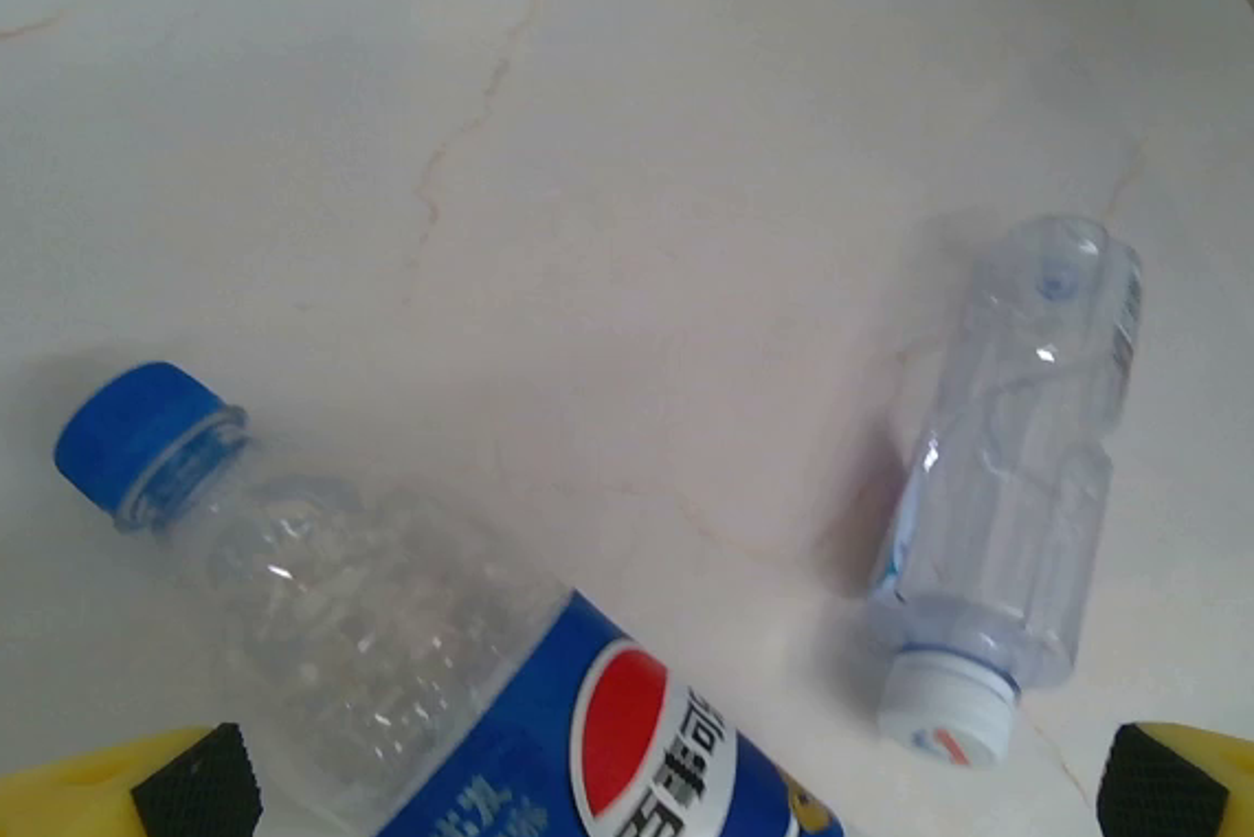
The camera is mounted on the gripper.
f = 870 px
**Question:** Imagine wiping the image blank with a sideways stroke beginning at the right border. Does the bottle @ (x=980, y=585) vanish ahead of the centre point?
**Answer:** Yes

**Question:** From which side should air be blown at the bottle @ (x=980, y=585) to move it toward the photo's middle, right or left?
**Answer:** Right

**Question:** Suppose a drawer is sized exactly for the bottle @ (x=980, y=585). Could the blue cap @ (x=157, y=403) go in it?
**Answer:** Yes

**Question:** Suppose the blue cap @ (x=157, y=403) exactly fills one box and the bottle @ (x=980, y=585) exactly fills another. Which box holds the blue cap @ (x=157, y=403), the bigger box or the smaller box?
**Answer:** The smaller box

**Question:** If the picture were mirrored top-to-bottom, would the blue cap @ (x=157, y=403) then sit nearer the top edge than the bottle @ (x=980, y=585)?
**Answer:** No

